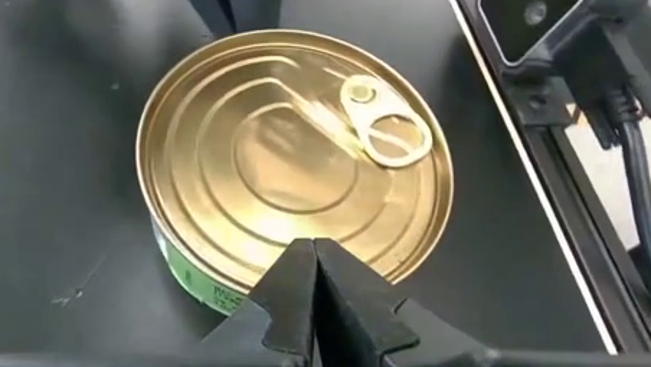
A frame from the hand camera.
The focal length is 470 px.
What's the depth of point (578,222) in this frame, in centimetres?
About 17.8 centimetres from the camera.
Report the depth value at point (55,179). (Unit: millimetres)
The depth is 138 millimetres.
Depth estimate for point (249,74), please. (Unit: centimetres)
Around 12.9 centimetres.
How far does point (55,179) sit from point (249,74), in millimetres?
Roughly 70 millimetres.
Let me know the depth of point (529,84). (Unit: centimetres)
20.2 centimetres or so.
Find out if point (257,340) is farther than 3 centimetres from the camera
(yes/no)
yes
